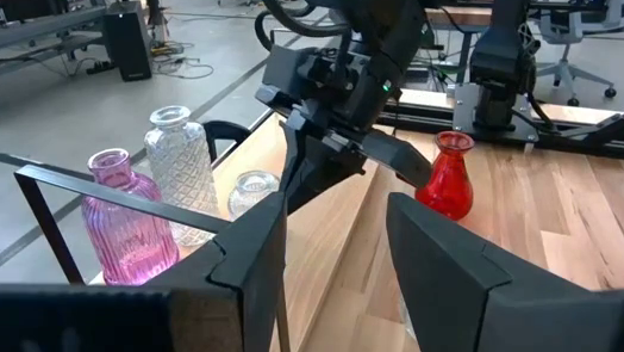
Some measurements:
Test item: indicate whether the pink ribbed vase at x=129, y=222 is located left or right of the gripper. left
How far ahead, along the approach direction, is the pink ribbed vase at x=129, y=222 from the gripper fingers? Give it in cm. Around 16.3 centimetres forward.
